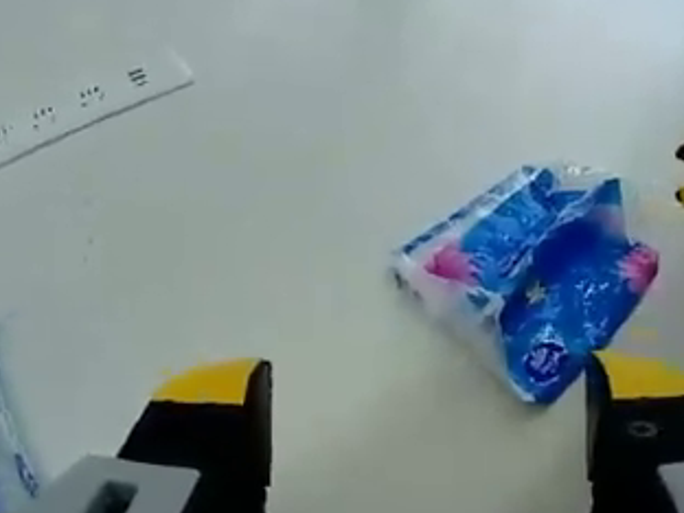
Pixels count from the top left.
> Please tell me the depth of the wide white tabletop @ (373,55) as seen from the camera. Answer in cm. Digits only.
36.1
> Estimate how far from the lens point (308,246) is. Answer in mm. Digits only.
243
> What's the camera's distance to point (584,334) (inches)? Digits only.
8.1
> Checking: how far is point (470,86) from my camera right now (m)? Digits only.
0.345
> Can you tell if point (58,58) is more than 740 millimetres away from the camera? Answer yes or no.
No.
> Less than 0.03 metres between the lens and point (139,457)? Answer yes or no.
No.
